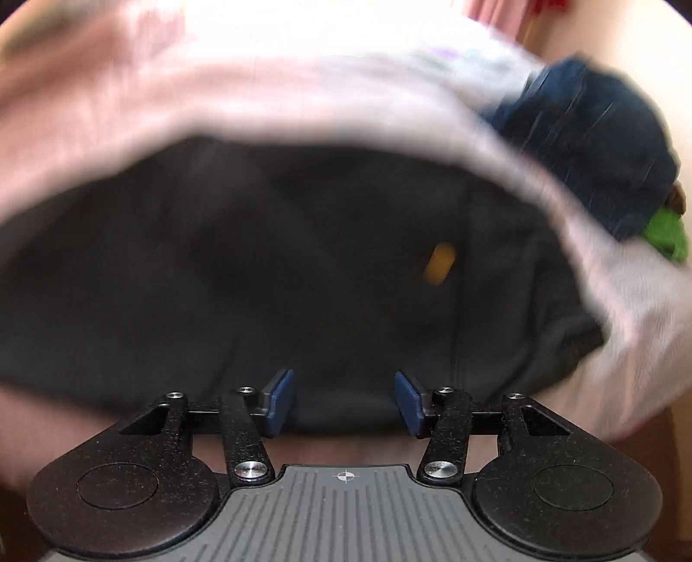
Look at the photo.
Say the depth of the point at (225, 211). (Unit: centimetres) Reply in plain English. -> The depth of the point at (225, 211) is 20.1 cm.
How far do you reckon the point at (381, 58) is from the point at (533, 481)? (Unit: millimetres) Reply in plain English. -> distance from the point at (381, 58) to the point at (533, 481) is roughly 649 mm
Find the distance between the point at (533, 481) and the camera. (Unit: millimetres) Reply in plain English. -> The point at (533, 481) has a depth from the camera of 48 mm.
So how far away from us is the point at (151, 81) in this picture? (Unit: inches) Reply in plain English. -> From the lens, the point at (151, 81) is about 14.8 in away.
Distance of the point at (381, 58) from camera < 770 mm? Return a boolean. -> True
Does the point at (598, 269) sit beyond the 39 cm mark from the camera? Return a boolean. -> False
